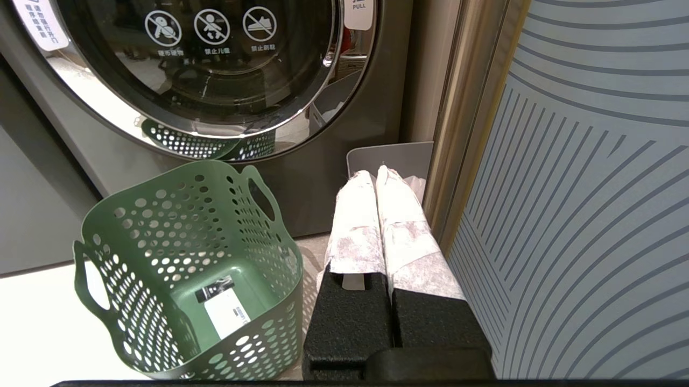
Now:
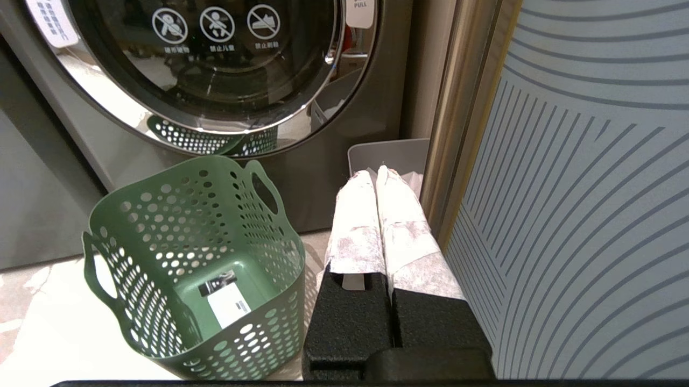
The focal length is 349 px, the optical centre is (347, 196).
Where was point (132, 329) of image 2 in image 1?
[125, 341]
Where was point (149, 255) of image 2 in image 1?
[144, 261]
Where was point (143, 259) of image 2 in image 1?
[139, 266]
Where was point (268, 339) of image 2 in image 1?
[265, 350]
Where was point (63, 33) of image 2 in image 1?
[53, 36]
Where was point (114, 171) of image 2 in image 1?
[108, 177]
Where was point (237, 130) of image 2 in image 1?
[232, 134]
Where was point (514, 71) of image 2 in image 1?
[520, 78]
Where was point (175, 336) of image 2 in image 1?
[171, 344]
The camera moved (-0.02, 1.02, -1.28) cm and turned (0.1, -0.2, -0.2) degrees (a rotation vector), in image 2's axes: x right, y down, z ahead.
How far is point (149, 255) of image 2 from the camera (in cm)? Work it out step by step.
Match in image 1: (144, 261)
Lens distortion: small
Without the rotation = (144, 261) rotated by (-0.1, 0.2, 0.2) degrees = (145, 261)
Parallax in y = 261 - 255 = 6 px, too small to triangulate
Depth by eye ~ 73.6 cm
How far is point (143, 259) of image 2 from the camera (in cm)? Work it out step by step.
Match in image 1: (139, 266)
Lens distortion: small
Without the rotation = (139, 266) rotated by (-0.1, 0.2, 0.2) degrees = (140, 266)
Parallax in y = 266 - 259 = 7 px, too small to triangulate
Depth by eye ~ 72.1 cm
